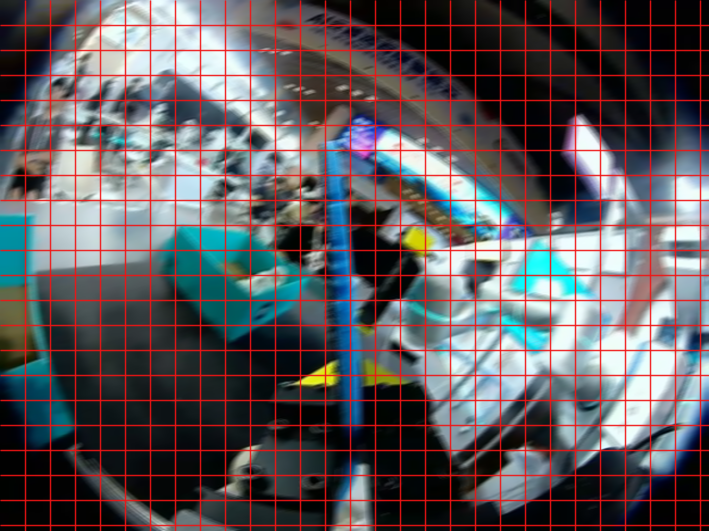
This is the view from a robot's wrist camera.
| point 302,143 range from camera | 6.2 meters |
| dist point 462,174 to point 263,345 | 6.7 meters |
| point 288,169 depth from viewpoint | 5.9 meters |
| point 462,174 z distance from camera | 5.7 meters |
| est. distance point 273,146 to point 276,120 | 1.0 meters |
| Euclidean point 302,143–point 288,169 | 1.1 meters |
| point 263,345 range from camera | 0.5 meters |
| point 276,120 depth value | 5.7 meters |
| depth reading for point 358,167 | 6.3 meters |
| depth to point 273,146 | 5.7 meters |
